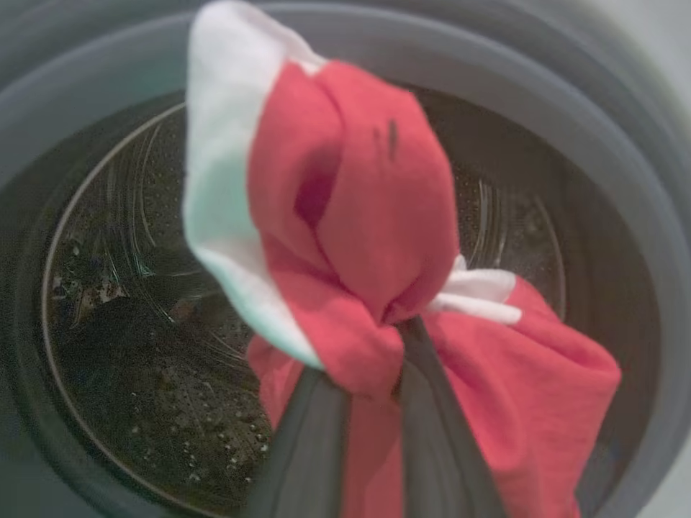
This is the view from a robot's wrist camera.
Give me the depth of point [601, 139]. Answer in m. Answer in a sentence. The depth of point [601, 139] is 0.089 meters.
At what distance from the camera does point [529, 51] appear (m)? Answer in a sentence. From the viewpoint of this photo, point [529, 51] is 0.082 meters away.
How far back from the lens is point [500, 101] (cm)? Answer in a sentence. Point [500, 101] sits 8.7 centimeters from the camera.
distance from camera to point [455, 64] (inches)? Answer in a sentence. Point [455, 64] sits 3.3 inches from the camera.
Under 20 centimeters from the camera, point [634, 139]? yes
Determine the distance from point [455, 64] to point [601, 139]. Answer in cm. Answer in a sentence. distance from point [455, 64] to point [601, 139] is roughly 4.6 centimeters
